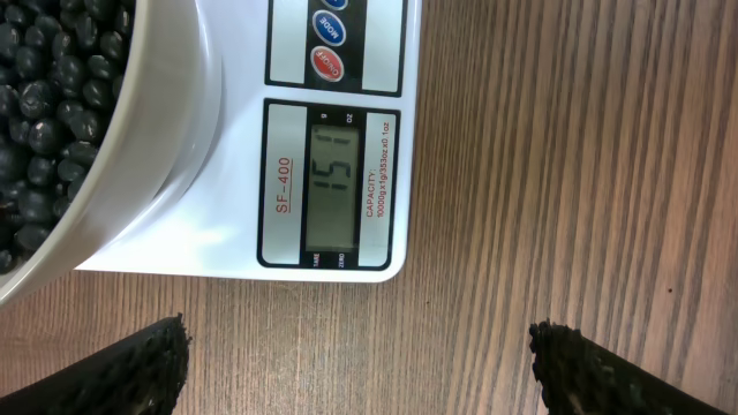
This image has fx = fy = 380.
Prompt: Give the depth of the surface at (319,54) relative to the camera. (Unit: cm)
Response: Approximately 15.0 cm

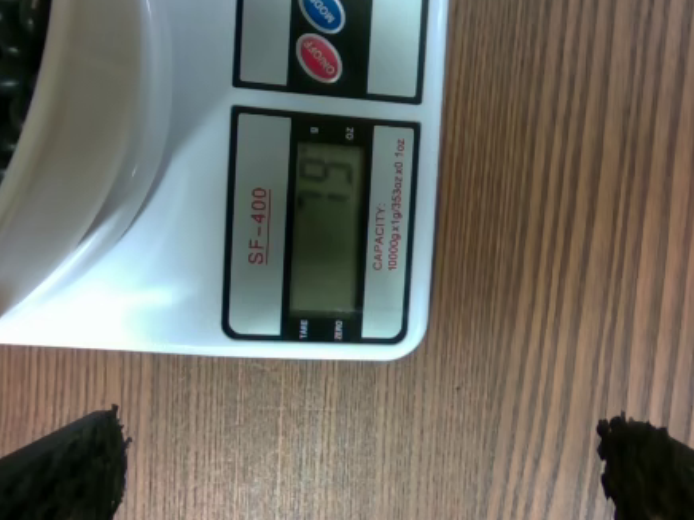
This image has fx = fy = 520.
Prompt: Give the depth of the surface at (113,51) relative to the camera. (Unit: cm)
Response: Approximately 8.5 cm

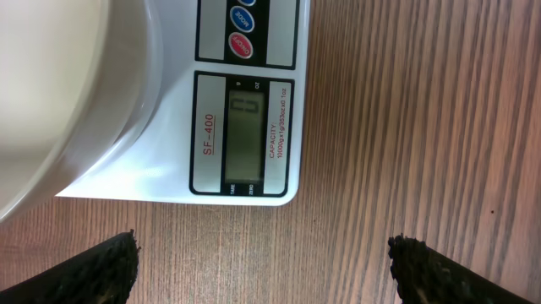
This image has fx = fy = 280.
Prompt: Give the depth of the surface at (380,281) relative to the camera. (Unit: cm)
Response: Approximately 18.2 cm

